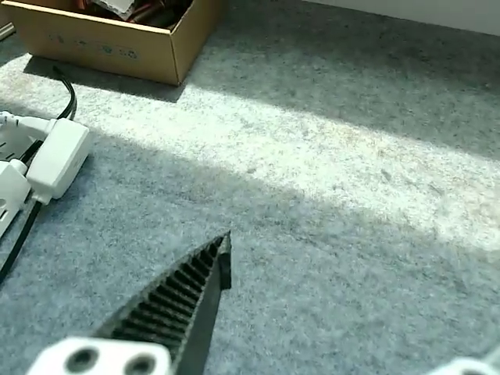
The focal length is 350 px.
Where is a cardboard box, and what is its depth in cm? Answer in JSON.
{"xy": [110, 43], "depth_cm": 28.6}
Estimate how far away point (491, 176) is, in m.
0.259
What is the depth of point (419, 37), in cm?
35.7
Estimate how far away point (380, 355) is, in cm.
18.8
